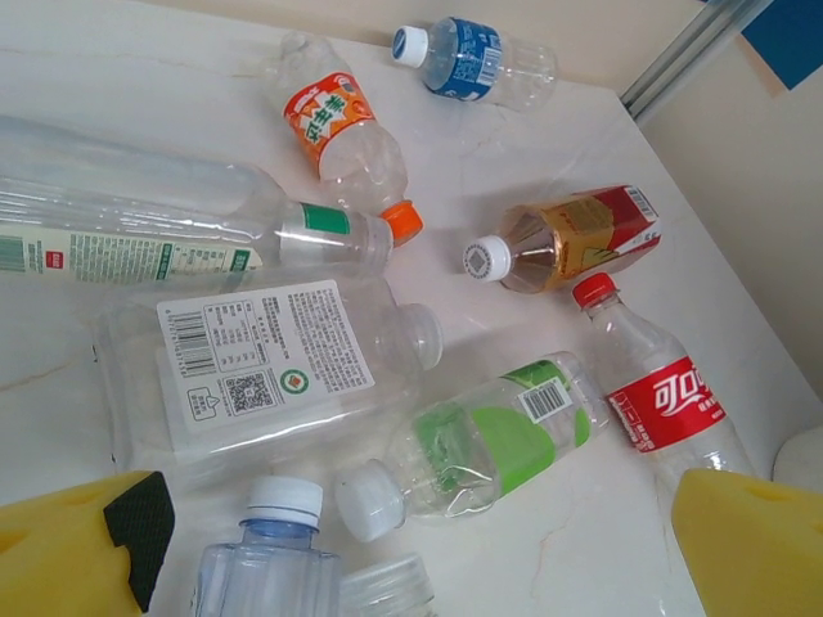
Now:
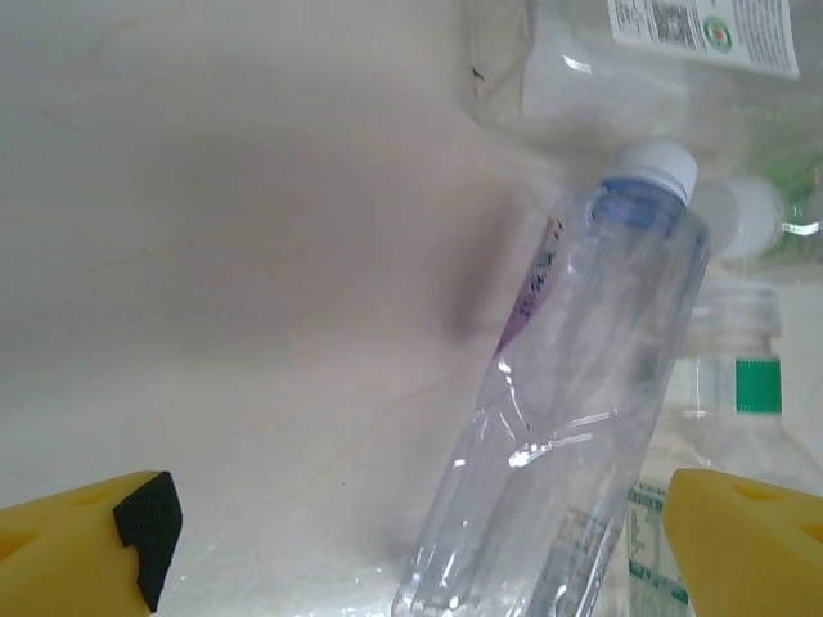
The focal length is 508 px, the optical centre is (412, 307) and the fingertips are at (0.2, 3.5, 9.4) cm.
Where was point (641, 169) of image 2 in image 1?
[266, 508]
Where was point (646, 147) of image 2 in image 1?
[268, 486]
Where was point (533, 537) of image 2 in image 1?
out of view
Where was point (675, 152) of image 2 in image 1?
[291, 484]
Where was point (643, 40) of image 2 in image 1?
[219, 419]
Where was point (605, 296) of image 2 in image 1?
out of view
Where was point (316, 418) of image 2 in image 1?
out of view
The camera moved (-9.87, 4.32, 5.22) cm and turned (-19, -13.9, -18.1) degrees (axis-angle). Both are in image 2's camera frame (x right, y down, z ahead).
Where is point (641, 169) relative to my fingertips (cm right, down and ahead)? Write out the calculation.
In image 1: (266, 508)
Lens distortion: small
With the camera's turn undone = (266, 508) rotated by (19, 13.9, 18.1) degrees = (373, 297)
Shift in x = 373 − 641 = -268 px
Pixels from centre = 373 − 412 = -39 px
Depth = (focal length × move right − pixels from centre × move ahead) ÷ shift = (508 × (-9.87) − (-39) × 5.22) ÷ (-268) = (-5013.96 − (-203.58)) ÷ (-268) = -4810.38 ÷ (-268) = 17.9 cm
Right of the camera = (x − centre x) × depth ÷ focal length = (641 − 412) × 17.9 ÷ 508 = 8.1 cm
Down from the camera = (y − centre y) × depth ÷ focal length = (169 − 307) × 17.9 ÷ 508 = -4.9 cm
Offset = (right, down, depth) − fingertips = (8.1, -4.9, 17.9) − (0.2, 3.5, 9.4) = (7.9, -8.4, 8.5) cm
Would the fingertips close on that exact spot? no
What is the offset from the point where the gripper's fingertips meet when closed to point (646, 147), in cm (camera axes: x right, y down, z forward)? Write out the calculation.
In image 1: (268, 486)
Lens distortion: small
With the camera's turn undone = (268, 486) rotated by (19, 13.9, 18.1) degrees = (379, 279)
Shift in x = 379 − 646 = -267 px
Pixels from centre = 379 − 412 = -33 px
Depth = (focal length × move right − pixels from centre × move ahead) ÷ shift = (508 × (-9.87) − (-33) × 5.22) ÷ (-267) = (-5013.96 − (-172.26)) ÷ (-267) = -4841.7 ÷ (-267) = 18.1 cm
Right of the camera = (x − centre x) × depth ÷ focal length = (646 − 412) × 18.1 ÷ 508 = 8.3 cm
Down from the camera = (y − centre y) × depth ÷ focal length = (147 − 307) × 18.1 ÷ 508 = -5.7 cm
Offset = (right, down, depth) − fingertips = (8.3, -5.7, 18.1) − (0.2, 3.5, 9.4) = (8.1, -9.2, 8.7) cm
Would the fingertips close on that exact spot? no
